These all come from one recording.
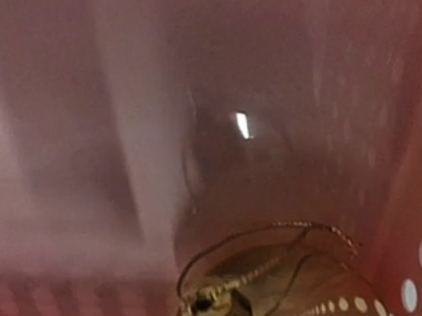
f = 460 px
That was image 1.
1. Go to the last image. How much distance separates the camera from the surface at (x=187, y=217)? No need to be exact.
12 centimetres
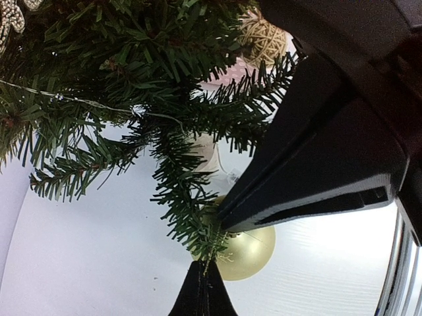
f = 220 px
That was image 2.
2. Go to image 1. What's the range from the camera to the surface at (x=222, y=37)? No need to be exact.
9 centimetres
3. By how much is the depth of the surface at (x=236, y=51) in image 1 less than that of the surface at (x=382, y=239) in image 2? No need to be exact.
15 centimetres
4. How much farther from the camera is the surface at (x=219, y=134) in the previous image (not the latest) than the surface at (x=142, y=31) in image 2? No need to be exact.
3 centimetres
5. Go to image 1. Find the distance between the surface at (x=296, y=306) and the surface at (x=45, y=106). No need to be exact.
7 centimetres
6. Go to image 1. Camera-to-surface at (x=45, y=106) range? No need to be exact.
10 centimetres
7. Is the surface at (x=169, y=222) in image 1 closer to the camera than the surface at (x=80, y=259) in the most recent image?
yes
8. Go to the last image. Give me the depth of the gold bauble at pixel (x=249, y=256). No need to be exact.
14 centimetres
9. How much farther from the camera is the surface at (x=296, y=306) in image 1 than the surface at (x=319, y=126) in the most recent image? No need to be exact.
3 centimetres
